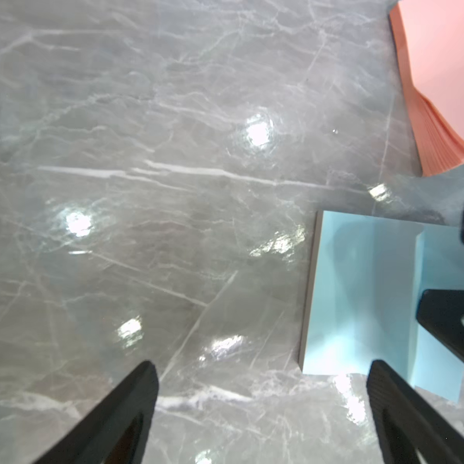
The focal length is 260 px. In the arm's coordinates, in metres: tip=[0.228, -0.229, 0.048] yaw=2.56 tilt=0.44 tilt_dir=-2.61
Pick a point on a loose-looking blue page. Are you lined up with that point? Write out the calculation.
Loose-looking blue page: pixel (439, 362)
Going straight down, the gripper lands at: (250, 330)
Gap right in the image ≈ 0.088 m
Gap up in the image ≈ -0.012 m
Image right, in the arm's axes = (cos(yaw), sin(yaw)) = (cos(2.56), sin(2.56)) = (-0.836, 0.549)
Image up, in the arm's axes = (-sin(yaw), cos(yaw)) = (-0.549, -0.836)
Move = gap right * image right + gap up * image up = 0.088 * (-0.836, 0.549) + (-0.012) * (-0.549, -0.836) = (-0.067, 0.058) m
New position = tip + move = (0.228, -0.229) + (-0.067, 0.058) = (0.161, -0.171) m
Length of the move = sqrt((-0.067)^2 + 0.058^2) = 0.089 m
Lined up (within 0.02 m)? 0.089 >= 0.02, so no
